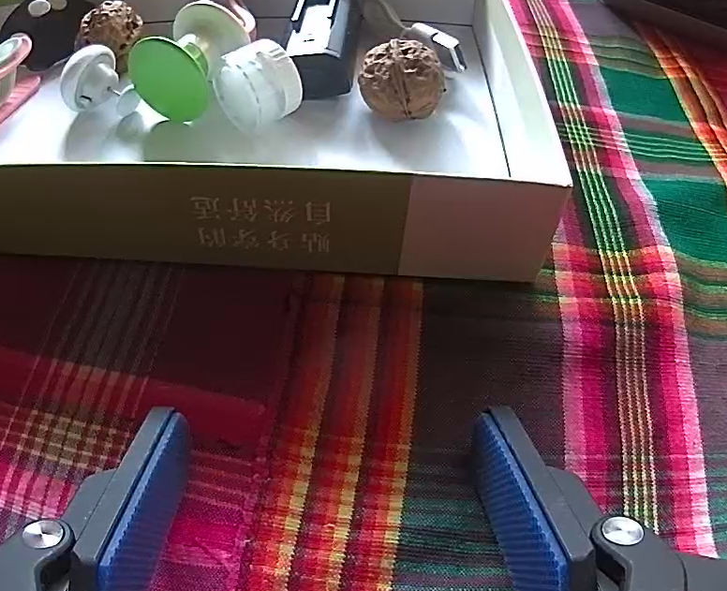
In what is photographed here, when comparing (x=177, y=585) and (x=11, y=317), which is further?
(x=11, y=317)

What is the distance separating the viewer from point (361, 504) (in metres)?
0.116

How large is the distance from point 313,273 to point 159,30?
0.508ft

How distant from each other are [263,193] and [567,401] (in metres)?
0.087

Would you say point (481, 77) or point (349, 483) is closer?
point (349, 483)

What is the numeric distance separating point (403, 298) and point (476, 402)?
3.3 centimetres

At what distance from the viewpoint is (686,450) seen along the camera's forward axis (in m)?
0.124

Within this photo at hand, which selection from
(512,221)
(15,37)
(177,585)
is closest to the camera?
(177,585)

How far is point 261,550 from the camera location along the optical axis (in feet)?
0.358

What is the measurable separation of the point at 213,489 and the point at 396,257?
7.1cm

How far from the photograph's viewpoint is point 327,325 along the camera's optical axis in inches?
5.61

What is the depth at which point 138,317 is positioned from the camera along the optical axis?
14.2 centimetres

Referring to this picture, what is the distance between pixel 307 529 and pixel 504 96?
0.149m

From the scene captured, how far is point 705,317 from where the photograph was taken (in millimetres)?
147

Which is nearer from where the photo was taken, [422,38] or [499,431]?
[499,431]

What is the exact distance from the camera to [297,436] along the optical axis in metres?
0.125

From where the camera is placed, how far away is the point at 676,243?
16.1 centimetres

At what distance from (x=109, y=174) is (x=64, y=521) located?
8.0cm

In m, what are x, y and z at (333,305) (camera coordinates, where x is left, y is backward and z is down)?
(0.007, -0.146, 0.003)

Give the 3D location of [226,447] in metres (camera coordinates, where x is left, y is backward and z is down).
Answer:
(0.030, -0.123, 0.034)

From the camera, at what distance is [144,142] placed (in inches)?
7.09

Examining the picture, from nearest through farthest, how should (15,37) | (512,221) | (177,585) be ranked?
(177,585) < (512,221) < (15,37)

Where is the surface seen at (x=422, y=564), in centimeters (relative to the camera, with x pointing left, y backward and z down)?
(-1.3, -10.9, 5.5)
